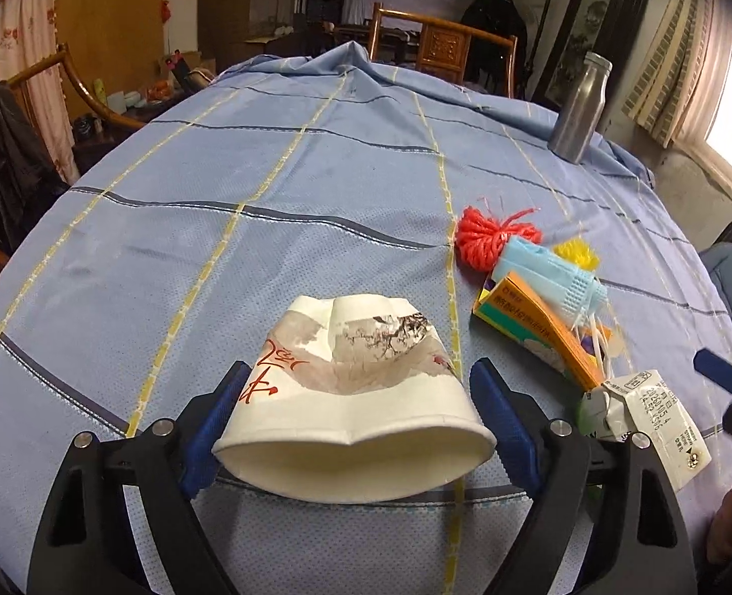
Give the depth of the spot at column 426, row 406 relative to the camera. 3.2 inches
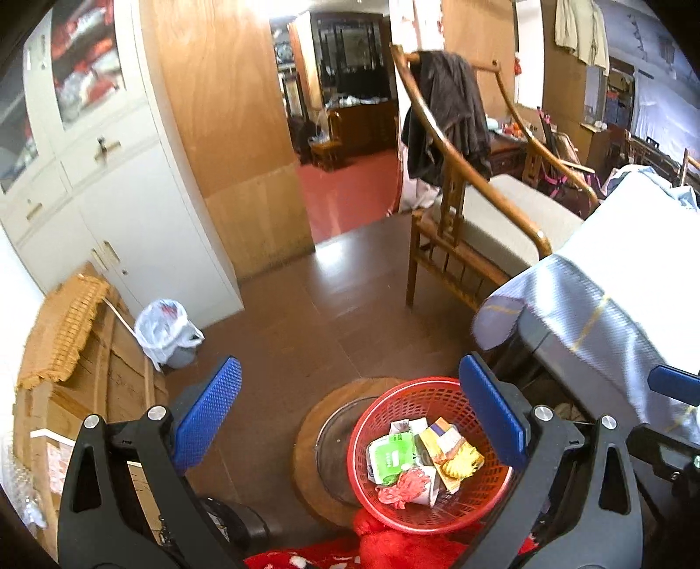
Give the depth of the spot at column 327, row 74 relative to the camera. 109.7 inches
